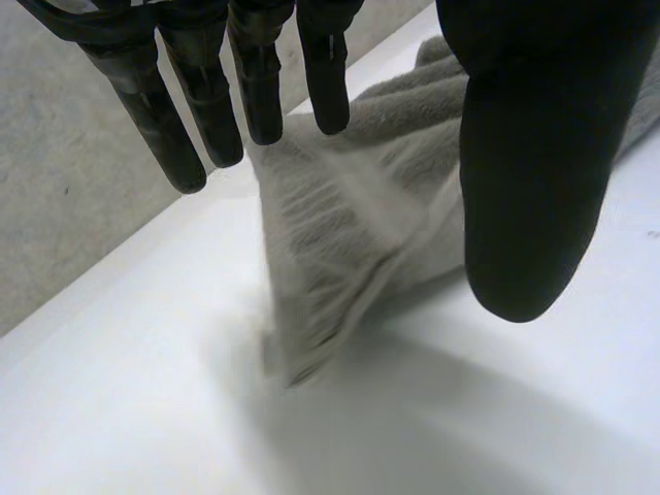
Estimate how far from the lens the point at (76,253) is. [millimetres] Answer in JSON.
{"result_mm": 568}
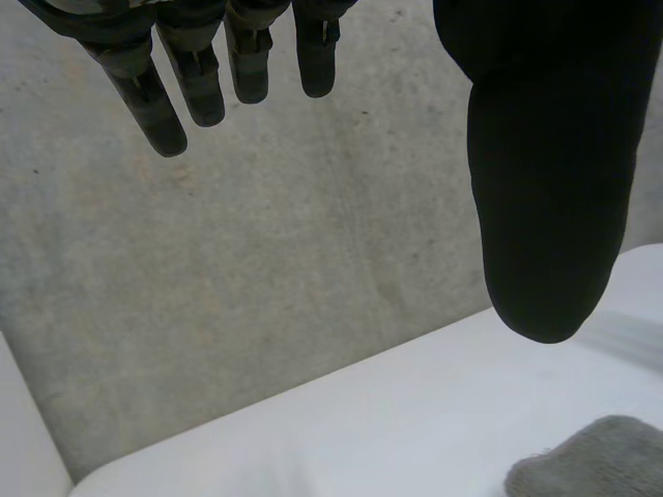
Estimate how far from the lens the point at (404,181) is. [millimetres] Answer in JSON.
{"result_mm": 742}
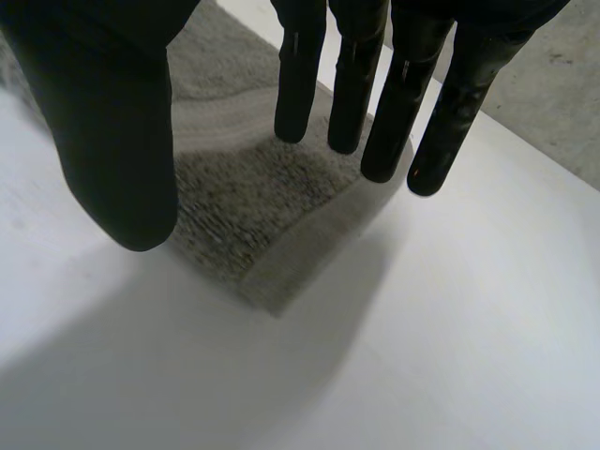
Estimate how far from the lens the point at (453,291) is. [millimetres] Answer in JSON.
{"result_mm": 297}
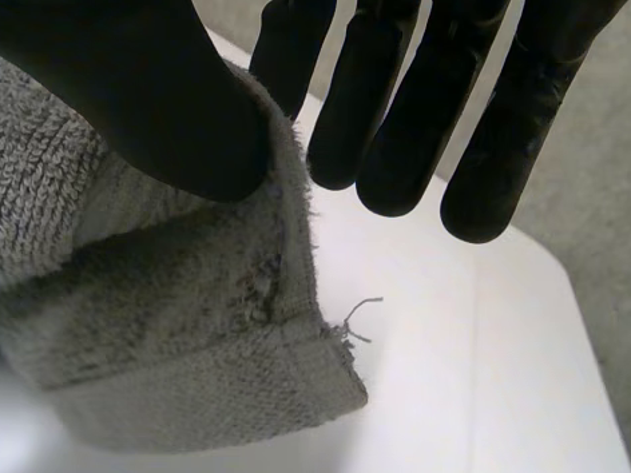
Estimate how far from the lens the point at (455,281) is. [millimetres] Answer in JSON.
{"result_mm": 447}
